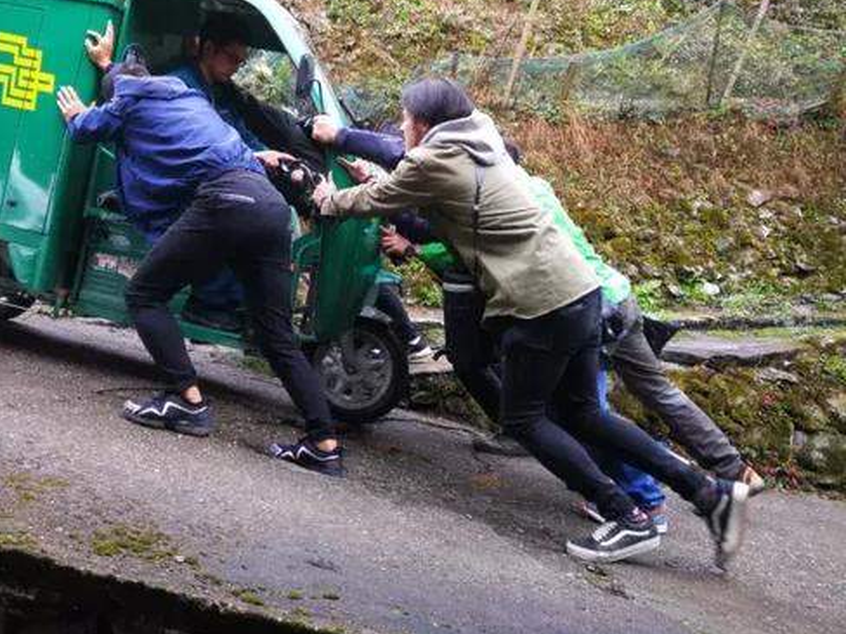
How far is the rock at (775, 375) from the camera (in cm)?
735.2
